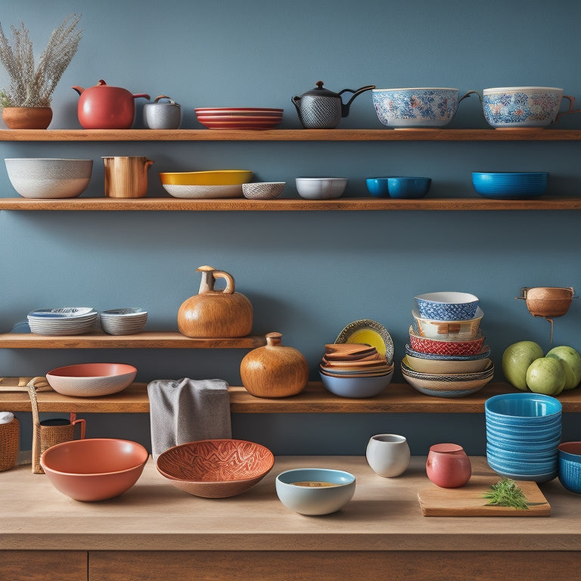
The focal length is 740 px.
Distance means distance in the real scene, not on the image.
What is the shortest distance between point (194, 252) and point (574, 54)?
147 centimetres

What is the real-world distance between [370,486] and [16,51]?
1835 mm

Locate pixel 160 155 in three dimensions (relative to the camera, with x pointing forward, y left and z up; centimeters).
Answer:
(260, 46, 47)

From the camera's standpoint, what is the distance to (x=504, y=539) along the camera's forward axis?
6.51 feet

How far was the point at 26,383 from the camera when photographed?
8.38 feet

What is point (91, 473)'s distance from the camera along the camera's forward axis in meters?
2.25

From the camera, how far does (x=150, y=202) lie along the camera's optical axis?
2404 millimetres

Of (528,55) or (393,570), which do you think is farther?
(528,55)

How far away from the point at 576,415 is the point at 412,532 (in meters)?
1.00

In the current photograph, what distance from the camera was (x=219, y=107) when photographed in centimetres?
255

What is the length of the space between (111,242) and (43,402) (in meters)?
0.60

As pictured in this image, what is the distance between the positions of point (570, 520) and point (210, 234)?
57.8 inches

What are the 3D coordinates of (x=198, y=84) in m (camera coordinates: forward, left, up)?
(2.55, 0.32, 0.71)

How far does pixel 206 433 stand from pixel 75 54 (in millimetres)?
1367

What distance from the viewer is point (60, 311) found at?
8.57 ft

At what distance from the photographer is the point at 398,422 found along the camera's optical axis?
8.84ft

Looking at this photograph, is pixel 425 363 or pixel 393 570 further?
pixel 425 363

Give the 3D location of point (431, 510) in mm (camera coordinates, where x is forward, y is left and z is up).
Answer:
(2082, -397, -618)

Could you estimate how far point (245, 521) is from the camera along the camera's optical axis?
80.8 inches

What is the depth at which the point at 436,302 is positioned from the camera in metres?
2.45
